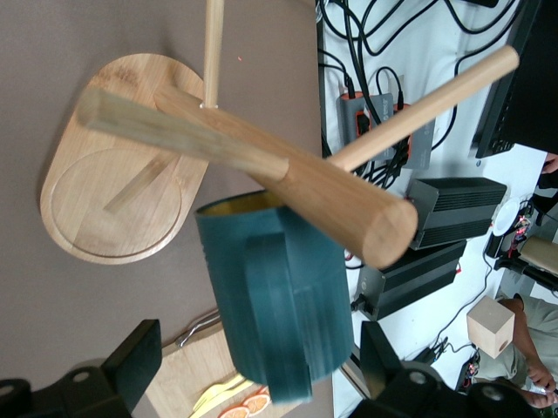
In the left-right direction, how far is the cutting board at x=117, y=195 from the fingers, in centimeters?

15 cm left.

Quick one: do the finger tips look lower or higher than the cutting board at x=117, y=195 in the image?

Lower.

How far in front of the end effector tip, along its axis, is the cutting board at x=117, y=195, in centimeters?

Around 17 cm.

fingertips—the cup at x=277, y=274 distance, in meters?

Around 0.04 m.

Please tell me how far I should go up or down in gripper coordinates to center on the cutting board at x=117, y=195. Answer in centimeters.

6 cm up.

